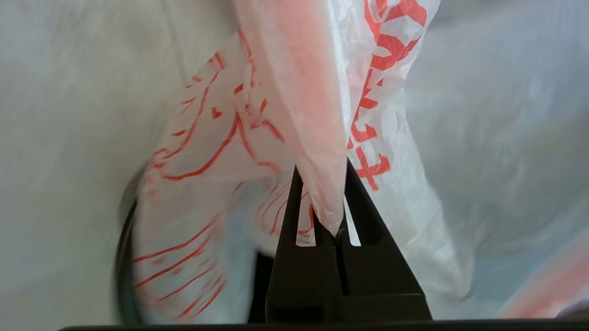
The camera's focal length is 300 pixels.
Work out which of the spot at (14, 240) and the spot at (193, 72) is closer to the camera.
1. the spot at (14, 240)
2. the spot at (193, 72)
1. the spot at (14, 240)
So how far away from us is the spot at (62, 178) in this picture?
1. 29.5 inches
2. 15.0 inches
2. 15.0 inches
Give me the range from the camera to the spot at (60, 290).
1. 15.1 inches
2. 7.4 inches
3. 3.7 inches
1. 15.1 inches
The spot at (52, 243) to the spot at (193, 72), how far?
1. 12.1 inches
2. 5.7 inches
1. 12.1 inches
